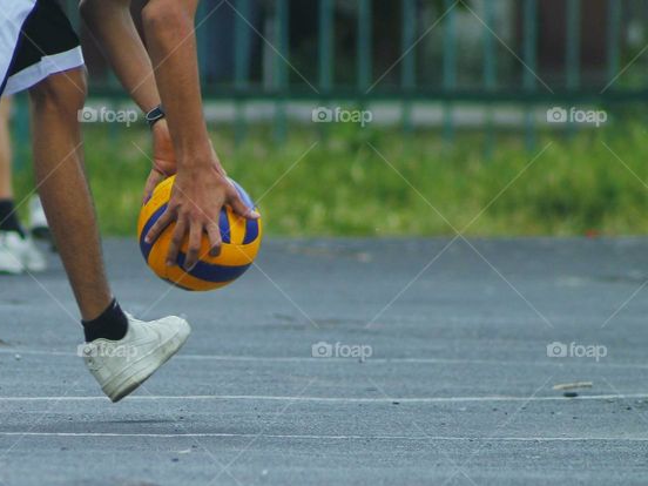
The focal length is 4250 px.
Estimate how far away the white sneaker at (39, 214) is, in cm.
1978.1
